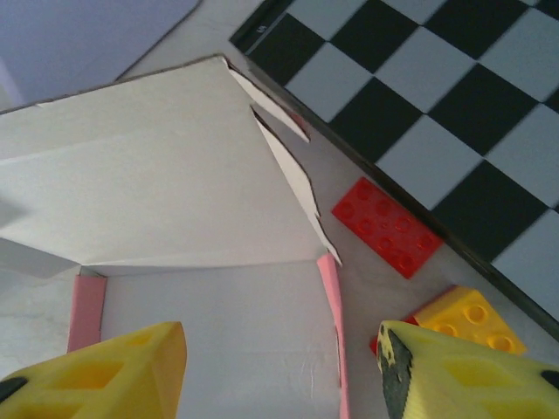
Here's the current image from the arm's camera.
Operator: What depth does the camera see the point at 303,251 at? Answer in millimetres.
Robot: 231 millimeters
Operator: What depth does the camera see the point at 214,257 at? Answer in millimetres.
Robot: 246 millimeters
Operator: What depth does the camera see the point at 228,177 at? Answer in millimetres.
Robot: 150 millimeters
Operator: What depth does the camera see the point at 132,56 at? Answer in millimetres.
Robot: 318 millimeters
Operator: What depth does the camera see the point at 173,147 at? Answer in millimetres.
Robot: 131 millimeters
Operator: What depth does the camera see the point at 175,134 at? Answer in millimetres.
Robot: 124 millimeters
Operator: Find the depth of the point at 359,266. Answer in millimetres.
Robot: 232 millimeters
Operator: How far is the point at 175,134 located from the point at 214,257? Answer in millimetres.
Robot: 137 millimeters
